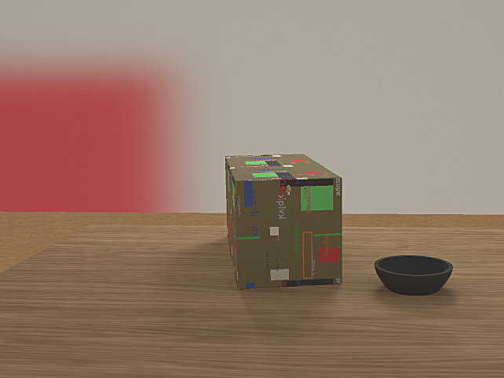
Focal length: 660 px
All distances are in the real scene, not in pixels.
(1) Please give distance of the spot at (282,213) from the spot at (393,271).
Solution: Approximately 13.5 cm.
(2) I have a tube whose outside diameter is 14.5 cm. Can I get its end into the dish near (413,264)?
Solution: No.
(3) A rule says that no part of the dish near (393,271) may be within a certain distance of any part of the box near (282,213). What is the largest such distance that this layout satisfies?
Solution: Approximately 3.3 cm.
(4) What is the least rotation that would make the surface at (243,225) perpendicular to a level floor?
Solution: Approximately 0 degrees.
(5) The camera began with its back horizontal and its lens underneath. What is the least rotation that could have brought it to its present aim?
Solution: Approximately 81 degrees.
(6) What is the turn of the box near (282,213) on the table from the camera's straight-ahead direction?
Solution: Approximately 4 degrees.
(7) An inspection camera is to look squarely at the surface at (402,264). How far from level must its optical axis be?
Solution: Approximately 26 degrees.
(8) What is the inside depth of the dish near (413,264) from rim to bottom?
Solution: Approximately 1.8 cm.
